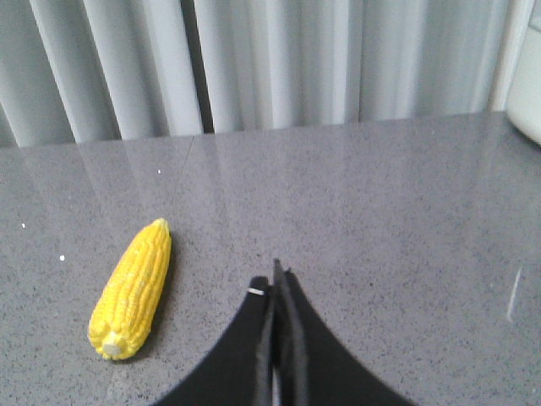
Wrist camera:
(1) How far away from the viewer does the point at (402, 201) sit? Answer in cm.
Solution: It's 54.2 centimetres away.
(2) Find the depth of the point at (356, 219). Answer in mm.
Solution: Maybe 515 millimetres.
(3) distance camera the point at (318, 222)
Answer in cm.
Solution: Approximately 51.8 centimetres.
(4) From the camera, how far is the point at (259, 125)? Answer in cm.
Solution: Its depth is about 79.9 centimetres.
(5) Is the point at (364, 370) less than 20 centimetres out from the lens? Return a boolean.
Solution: True
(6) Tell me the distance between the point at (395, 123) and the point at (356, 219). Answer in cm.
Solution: Around 31.3 centimetres.
